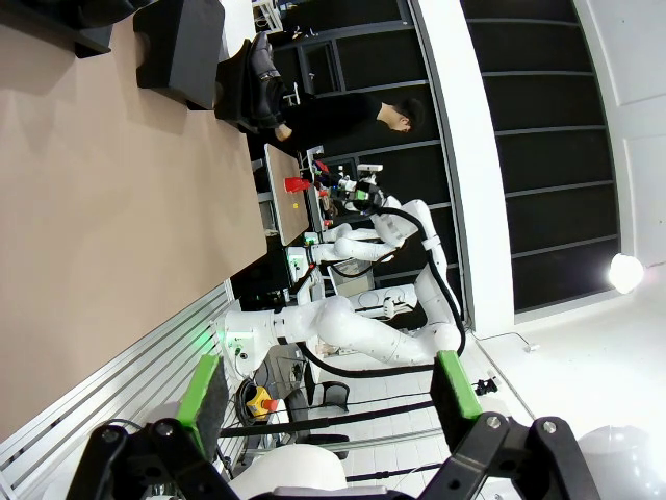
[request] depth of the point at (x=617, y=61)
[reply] The point at (x=617, y=61) sits about 307.4cm away.
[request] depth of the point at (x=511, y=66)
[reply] The point at (x=511, y=66) sits about 386.2cm away.
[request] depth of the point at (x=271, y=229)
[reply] The point at (x=271, y=229) sits about 212.9cm away.
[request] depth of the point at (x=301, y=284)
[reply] The point at (x=301, y=284) sits about 224.6cm away.
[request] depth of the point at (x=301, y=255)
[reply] The point at (x=301, y=255) sits about 220.8cm away.
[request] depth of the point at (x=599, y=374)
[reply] The point at (x=599, y=374) sits about 270.3cm away.
